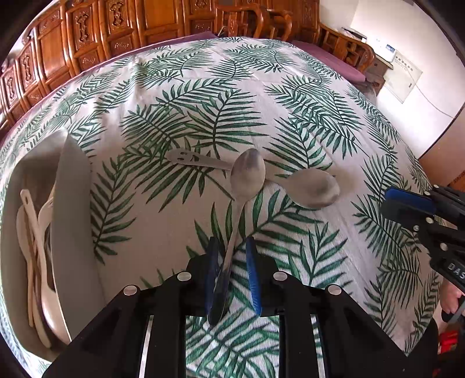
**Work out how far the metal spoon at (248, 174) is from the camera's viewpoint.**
Around 0.148 m.

